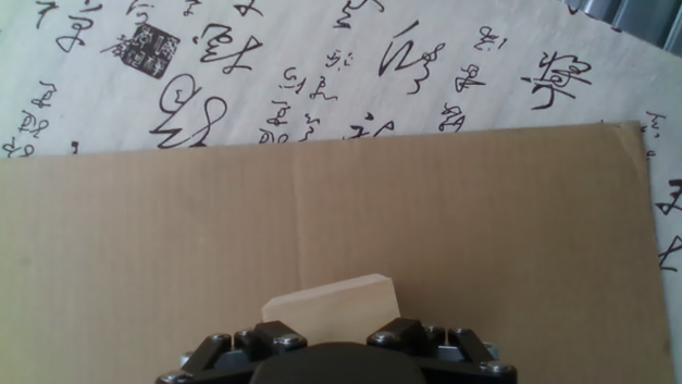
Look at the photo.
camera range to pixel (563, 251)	31 cm
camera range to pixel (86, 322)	30 cm
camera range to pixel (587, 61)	33 cm
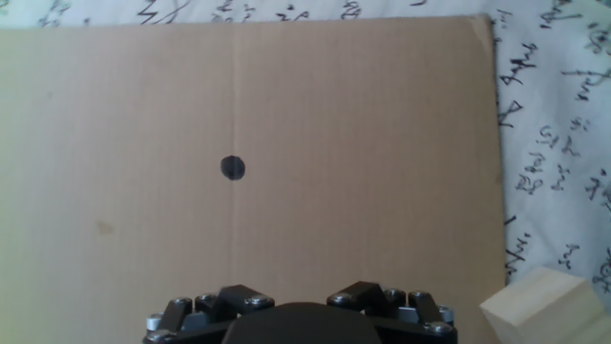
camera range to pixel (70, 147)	38 cm
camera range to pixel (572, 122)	37 cm
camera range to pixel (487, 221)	36 cm
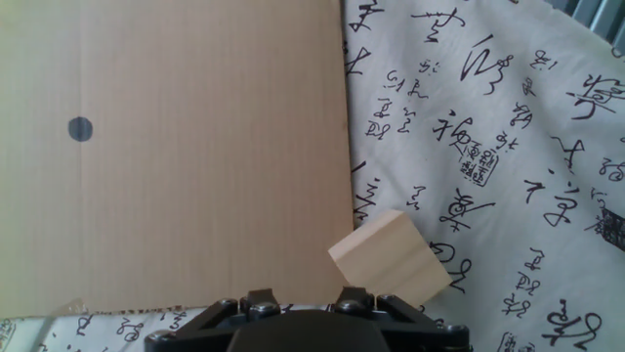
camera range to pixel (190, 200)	37 cm
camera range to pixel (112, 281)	37 cm
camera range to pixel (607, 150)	36 cm
